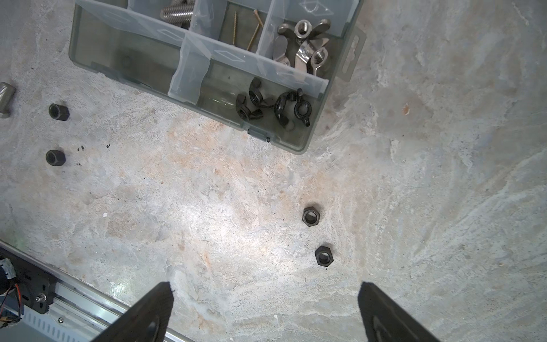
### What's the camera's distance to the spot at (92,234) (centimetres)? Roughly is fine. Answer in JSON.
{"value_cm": 32}

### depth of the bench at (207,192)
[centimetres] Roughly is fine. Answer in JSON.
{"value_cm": 27}

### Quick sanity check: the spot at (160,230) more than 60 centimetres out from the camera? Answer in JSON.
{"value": false}

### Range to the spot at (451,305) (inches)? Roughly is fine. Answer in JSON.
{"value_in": 9}

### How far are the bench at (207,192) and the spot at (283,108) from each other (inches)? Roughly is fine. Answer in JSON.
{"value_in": 6}

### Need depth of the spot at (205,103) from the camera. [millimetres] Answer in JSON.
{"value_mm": 254}

